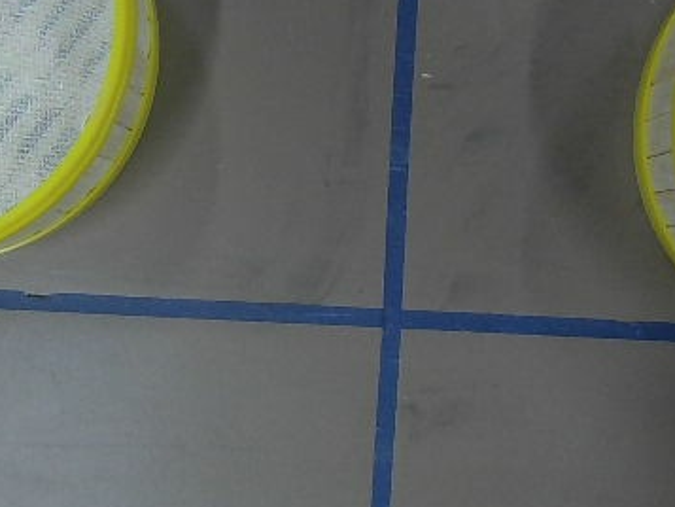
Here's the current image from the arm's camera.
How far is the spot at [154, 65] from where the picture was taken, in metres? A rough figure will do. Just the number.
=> 0.43
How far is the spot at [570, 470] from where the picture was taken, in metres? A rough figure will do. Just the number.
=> 0.45
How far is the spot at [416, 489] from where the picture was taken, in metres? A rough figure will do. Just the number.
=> 0.45
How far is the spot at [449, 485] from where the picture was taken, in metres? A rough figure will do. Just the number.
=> 0.45
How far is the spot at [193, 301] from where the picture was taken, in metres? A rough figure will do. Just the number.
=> 0.45
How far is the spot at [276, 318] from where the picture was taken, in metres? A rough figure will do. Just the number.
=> 0.45
